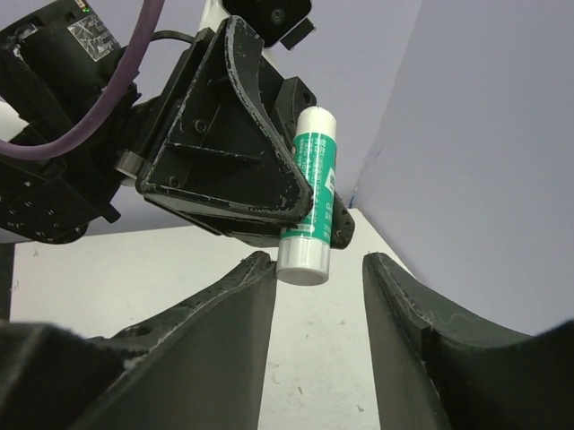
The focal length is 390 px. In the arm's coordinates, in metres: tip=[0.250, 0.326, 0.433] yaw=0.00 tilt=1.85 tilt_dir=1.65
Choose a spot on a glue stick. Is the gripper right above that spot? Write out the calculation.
Glue stick: pixel (306, 239)
Where the gripper would land: (318, 261)
Gap right in the picture ≈ -0.008 m
Gap up in the picture ≈ -0.003 m
Picture right, in the arm's axes = (cos(yaw), sin(yaw)) = (cos(0.00), sin(0.00)) = (1.000, 0.000)
Picture up, in the arm's axes = (-sin(yaw), cos(yaw)) = (0.000, 1.000)
Move = gap right · picture right + gap up · picture up = -0.008 · (1.000, 0.000) + (-0.003) · (0.000, 1.000) = (-0.008, -0.003) m
Target = tip + move = (0.250, 0.326) + (-0.008, -0.003) = (0.242, 0.323) m
Distance to move = √((-0.008)² + (-0.003)²) = 0.009 m
Lined up (within 0.02 m)? 0.009 < 0.02, so yes
